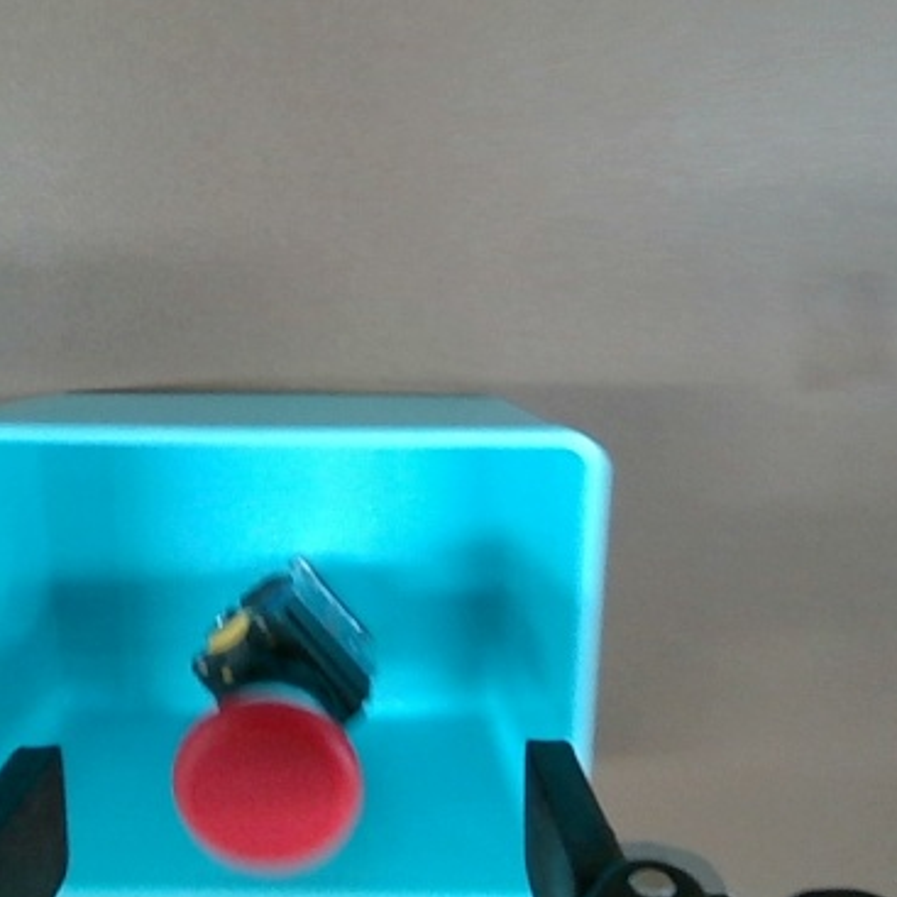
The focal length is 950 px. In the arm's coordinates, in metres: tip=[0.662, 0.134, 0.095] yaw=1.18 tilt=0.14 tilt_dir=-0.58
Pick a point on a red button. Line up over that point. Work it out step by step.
Red button: pixel (270, 790)
Spot straight below the gripper: (308, 705)
Offset right in the image ~ -0.008 m
Offset up in the image ~ -0.016 m
Image right, in the arm's axes = (cos(yaw), sin(yaw)) = (cos(1.18), sin(1.18)) = (0.381, 0.925)
Image up, in the arm's axes = (-sin(yaw), cos(yaw)) = (-0.925, 0.381)
Move = offset right * image right + offset up * image up = -0.008 * (0.381, 0.925) + (-0.016) * (-0.925, 0.381) = (0.012, -0.013) m
New position = tip + move = (0.662, 0.134) + (0.012, -0.013) = (0.674, 0.121) m
Distance to move = sqrt(0.012**2 + (-0.013)**2) = 0.018 m
Lined up before the move (within 0.02 m)? 0.018 < 0.02, so yes
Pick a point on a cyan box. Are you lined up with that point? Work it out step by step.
Cyan box: pixel (69, 538)
Spot straight below the gripper: (308, 705)
Offset right in the image ~ -0.072 m
Offset up in the image ~ 0.008 m
Image right, in the arm's axes = (cos(yaw), sin(yaw)) = (cos(1.18), sin(1.18)) = (0.381, 0.925)
Image up, in the arm's axes = (-sin(yaw), cos(yaw)) = (-0.925, 0.381)
Move = offset right * image right + offset up * image up = -0.072 * (0.381, 0.925) + 0.008 * (-0.925, 0.381) = (-0.035, -0.064) m
New position = tip + move = (0.662, 0.134) + (-0.035, -0.064) = (0.627, 0.070) m
Distance to move = sqrt((-0.035)**2 + (-0.064)**2) = 0.073 m
Lined up (within 0.02 m)? 0.073 >= 0.02, so no
